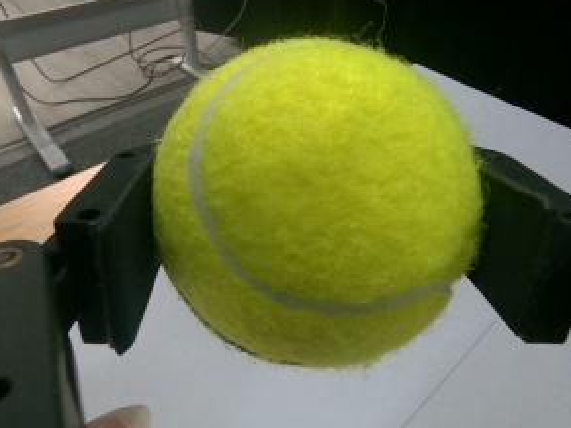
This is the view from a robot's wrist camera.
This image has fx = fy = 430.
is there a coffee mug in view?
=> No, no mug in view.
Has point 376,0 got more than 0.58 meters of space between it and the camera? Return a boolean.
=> true
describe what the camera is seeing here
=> A black gripper is holding a fuzzy yellow-green tennis ball above a white surface, with cables and a pale metal table leg on the floor in the background.
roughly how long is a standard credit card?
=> A standard credit card is about 8.6 cm long.
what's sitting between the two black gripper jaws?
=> A tennis ball.
